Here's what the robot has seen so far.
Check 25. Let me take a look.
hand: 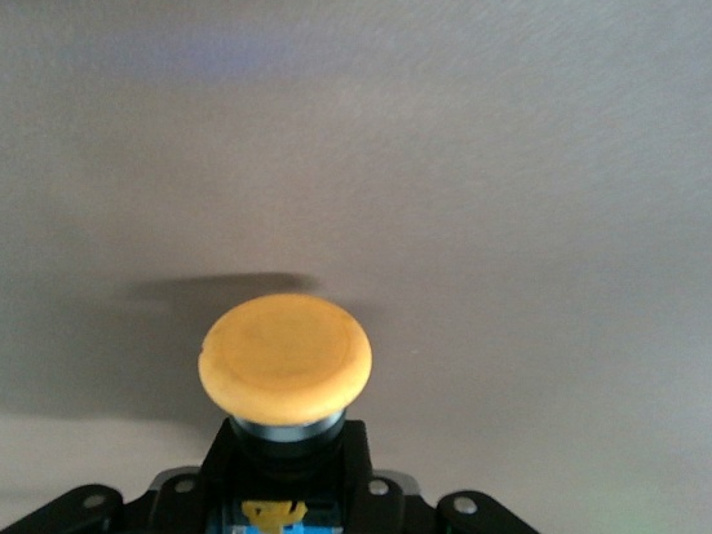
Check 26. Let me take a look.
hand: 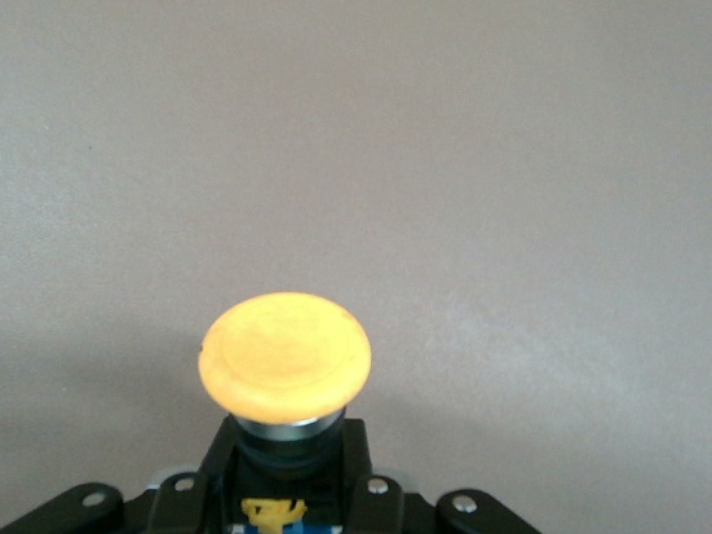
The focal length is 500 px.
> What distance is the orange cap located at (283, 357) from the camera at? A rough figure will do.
~109mm
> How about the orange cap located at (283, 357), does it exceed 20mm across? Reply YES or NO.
YES
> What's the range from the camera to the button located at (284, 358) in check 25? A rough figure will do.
~112mm
